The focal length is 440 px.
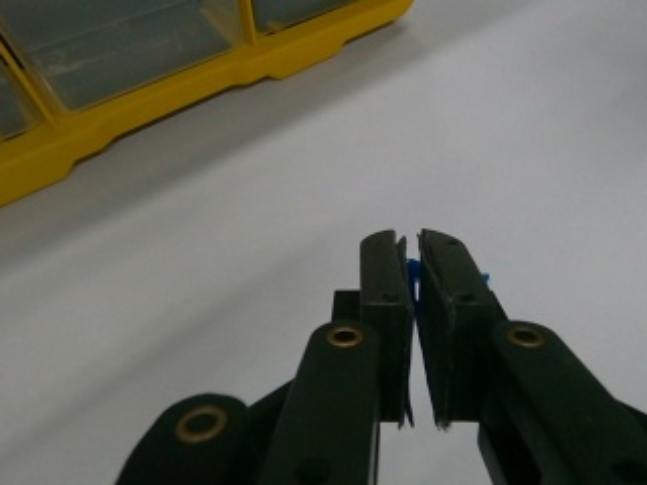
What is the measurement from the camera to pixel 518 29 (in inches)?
13.25

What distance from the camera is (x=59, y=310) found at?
0.21 meters

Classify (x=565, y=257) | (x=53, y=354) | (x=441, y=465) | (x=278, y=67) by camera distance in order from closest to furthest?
(x=441, y=465) < (x=53, y=354) < (x=565, y=257) < (x=278, y=67)

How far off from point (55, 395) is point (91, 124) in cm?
13.7

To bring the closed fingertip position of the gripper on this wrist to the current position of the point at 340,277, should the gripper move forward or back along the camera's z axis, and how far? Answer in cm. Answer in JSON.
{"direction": "forward", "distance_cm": 10.7}

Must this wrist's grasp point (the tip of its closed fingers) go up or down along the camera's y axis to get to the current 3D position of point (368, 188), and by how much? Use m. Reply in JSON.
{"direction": "up", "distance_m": 0.038}

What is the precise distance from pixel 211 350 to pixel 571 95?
0.29 m

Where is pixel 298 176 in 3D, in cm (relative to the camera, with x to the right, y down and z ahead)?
(-1.4, -3.8, 25.3)

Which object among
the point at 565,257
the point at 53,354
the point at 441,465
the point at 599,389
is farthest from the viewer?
the point at 565,257

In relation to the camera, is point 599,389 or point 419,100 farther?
point 419,100

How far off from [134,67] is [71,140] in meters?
0.05

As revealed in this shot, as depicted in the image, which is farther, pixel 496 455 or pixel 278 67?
pixel 278 67

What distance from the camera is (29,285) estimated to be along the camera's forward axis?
8.59 inches

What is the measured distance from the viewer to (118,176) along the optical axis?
0.833 feet

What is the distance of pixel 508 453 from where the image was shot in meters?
0.07

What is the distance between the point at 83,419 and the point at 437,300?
16.7 cm

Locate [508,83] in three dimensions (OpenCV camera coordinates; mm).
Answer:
(132, -113, 300)

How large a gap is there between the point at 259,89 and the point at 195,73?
0.04 metres

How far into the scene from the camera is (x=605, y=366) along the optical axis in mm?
191

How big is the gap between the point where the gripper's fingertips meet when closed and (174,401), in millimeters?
126

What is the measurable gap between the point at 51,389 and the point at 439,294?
0.592 ft

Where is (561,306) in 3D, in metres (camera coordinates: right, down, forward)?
(0.118, 0.032, 0.208)

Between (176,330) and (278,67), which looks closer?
(176,330)

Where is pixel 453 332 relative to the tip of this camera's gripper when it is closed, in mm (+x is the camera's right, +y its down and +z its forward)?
(3, 9, -35)

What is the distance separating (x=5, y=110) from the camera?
223 millimetres

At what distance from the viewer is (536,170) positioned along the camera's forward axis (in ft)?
0.84

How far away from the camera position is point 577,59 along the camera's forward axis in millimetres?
316
